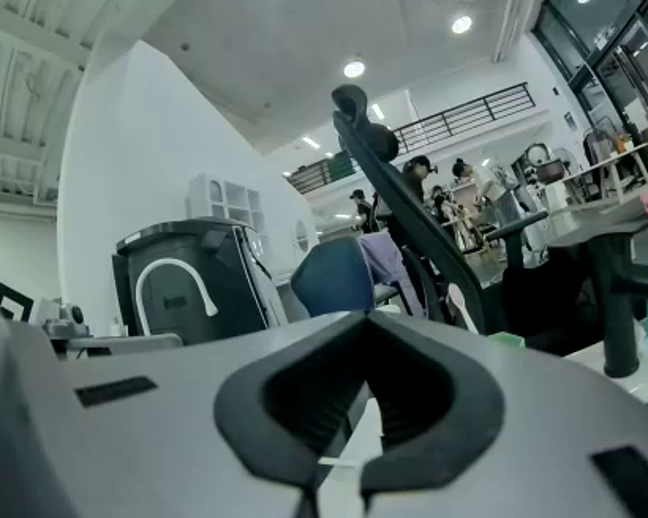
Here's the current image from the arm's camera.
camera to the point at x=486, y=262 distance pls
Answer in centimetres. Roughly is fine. 264
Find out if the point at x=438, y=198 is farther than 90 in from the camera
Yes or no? yes
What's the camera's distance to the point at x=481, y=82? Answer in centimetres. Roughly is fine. 375
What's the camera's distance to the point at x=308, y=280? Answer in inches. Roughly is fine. 47
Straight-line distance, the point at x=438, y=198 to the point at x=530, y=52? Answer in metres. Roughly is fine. 4.03
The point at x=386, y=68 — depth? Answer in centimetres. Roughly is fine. 426
